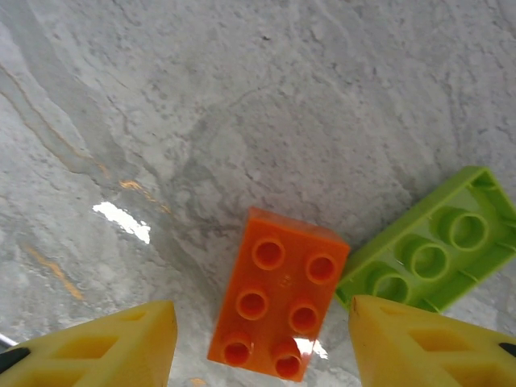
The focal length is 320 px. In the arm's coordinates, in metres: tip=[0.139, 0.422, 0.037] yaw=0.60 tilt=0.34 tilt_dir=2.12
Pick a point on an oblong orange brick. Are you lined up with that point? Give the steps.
Oblong orange brick: at (282, 294)
Spot straight below the gripper: (262, 313)
Offset right in the image ≈ 0.006 m
Offset up in the image ≈ 0.004 m
Image right, in the arm's axes = (cos(yaw), sin(yaw)) = (cos(0.60), sin(0.60)) = (0.825, 0.565)
Image up, in the arm's axes = (-sin(yaw), cos(yaw)) = (-0.565, 0.825)
Move = offset right · image right + offset up · image up = 0.006 · (0.825, 0.565) + 0.004 · (-0.565, 0.825) = (0.003, 0.007) m
Goal = tip + move = (0.139, 0.422) + (0.003, 0.007) = (0.142, 0.429) m
Length of the move = √(0.003² + 0.007²) = 0.008 m
Lined up (within 0.02 m)? 0.008 < 0.02, so yes
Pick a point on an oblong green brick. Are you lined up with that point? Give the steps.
Oblong green brick: at (431, 258)
Spot straight below the gripper: (262, 313)
Offset right in the image ≈ 0.058 m
Offset up in the image ≈ 0.010 m
Image right, in the arm's axes = (cos(yaw), sin(yaw)) = (cos(0.60), sin(0.60)) = (0.825, 0.565)
Image up, in the arm's axes = (-sin(yaw), cos(yaw)) = (-0.565, 0.825)
Move = offset right · image right + offset up · image up = 0.058 · (0.825, 0.565) + 0.010 · (-0.565, 0.825) = (0.042, 0.041) m
Goal = tip + move = (0.139, 0.422) + (0.042, 0.041) = (0.181, 0.463) m
Length of the move = √(0.042² + 0.041²) = 0.059 m
Lined up (within 0.02 m)? 0.059 ≥ 0.02, so no
